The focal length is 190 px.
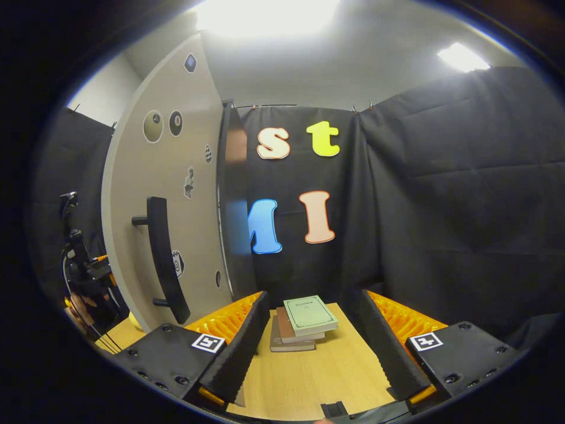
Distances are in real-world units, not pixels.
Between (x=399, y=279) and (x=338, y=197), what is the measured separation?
22.41 inches

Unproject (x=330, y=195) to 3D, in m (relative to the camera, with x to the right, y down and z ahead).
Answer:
(0.252, -0.098, 0.967)

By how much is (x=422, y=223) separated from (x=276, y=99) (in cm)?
113.5

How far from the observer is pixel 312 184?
3.167 ft

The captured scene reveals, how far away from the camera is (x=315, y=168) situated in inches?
38.35

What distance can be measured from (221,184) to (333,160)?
0.747 m

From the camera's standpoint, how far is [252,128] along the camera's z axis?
3.117 ft

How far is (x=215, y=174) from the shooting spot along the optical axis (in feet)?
1.379

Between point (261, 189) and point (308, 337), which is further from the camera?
point (261, 189)

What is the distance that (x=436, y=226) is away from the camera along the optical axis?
0.530 metres

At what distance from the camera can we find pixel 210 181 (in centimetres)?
39.6

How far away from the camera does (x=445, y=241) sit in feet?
1.608

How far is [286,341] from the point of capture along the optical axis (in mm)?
497

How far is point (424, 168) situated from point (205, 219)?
0.789 meters

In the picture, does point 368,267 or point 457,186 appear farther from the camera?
point 368,267

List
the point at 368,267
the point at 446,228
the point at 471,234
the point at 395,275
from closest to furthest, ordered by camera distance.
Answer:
the point at 471,234 < the point at 446,228 < the point at 395,275 < the point at 368,267

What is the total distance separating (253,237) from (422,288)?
0.812 m

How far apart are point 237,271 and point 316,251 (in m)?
0.561

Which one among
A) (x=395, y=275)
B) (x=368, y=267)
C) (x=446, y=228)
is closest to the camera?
(x=446, y=228)

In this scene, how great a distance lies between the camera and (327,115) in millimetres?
1007

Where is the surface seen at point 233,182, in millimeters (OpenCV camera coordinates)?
(-142, -95, 527)

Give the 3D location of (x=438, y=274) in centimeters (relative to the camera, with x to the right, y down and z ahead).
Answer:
(58.0, 27.5, 49.4)
